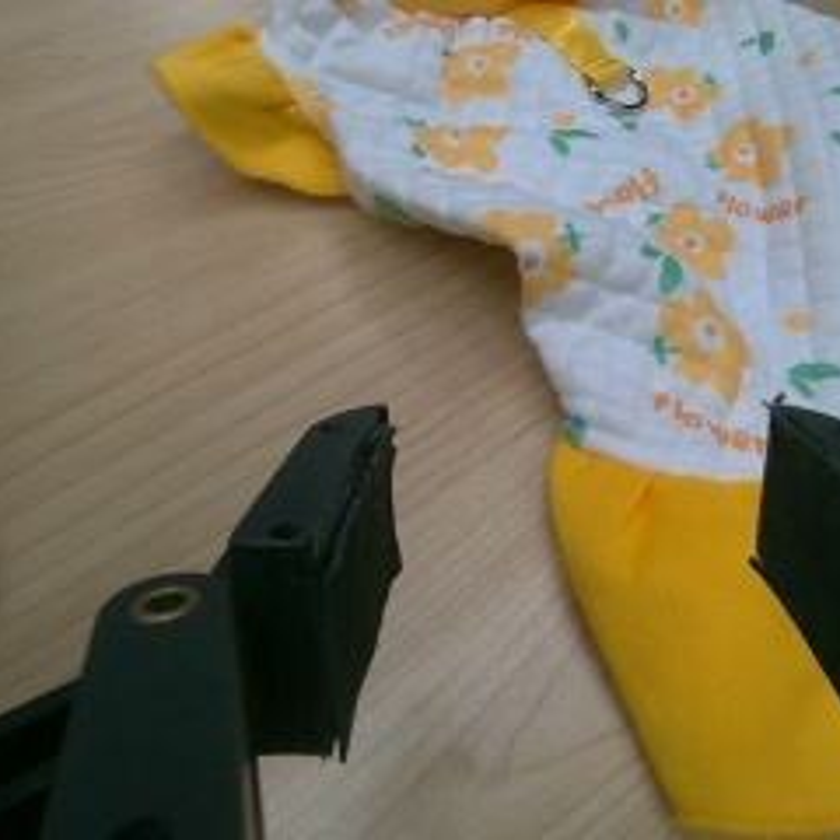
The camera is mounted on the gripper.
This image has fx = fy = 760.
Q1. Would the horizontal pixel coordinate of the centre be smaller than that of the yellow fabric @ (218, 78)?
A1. no

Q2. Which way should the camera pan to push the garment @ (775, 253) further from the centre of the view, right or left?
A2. left

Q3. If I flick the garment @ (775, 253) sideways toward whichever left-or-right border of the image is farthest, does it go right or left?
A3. left

